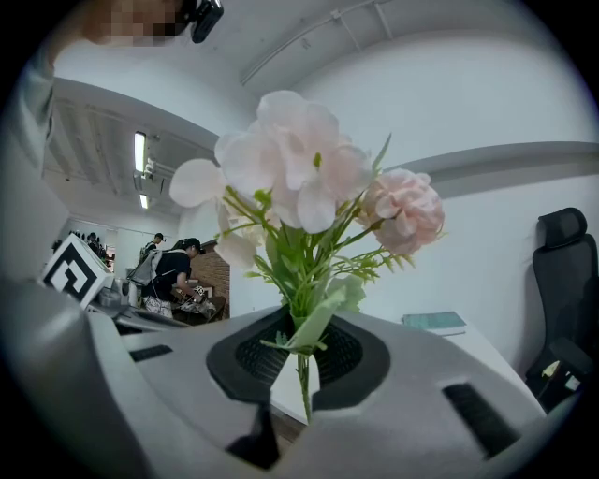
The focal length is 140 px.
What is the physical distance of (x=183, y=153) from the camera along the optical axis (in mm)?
2096

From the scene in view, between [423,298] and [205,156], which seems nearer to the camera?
[423,298]

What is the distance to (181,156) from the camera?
7.030 feet

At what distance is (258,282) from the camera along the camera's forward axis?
1012mm

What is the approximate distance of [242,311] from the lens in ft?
3.35

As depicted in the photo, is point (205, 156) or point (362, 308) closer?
point (362, 308)

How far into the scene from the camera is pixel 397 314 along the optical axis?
1.893 feet

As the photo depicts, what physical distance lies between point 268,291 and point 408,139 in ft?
4.28

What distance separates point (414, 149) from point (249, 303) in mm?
1385

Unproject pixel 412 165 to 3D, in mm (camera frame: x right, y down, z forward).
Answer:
(530, -340, 524)

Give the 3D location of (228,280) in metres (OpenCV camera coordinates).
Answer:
(-0.892, 0.544, 1.609)

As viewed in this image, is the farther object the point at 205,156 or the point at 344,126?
the point at 205,156

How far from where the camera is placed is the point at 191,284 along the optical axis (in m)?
1.86

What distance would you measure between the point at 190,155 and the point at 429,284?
3.79 m

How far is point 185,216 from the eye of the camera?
3.67 m

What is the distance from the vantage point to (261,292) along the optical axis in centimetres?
100.6
